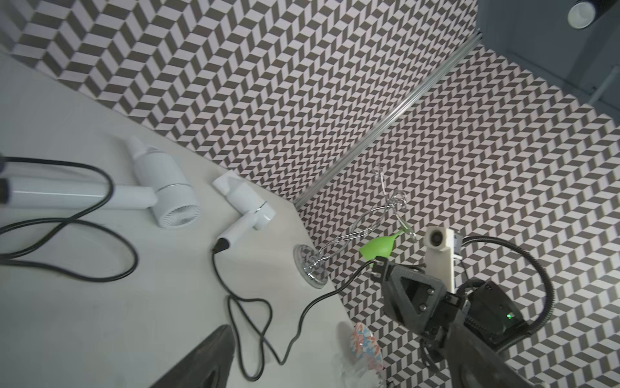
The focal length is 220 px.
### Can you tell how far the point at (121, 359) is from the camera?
236 mm.

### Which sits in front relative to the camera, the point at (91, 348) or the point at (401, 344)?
The point at (91, 348).

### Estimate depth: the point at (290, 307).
522 mm.

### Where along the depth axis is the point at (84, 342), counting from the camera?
222 mm.

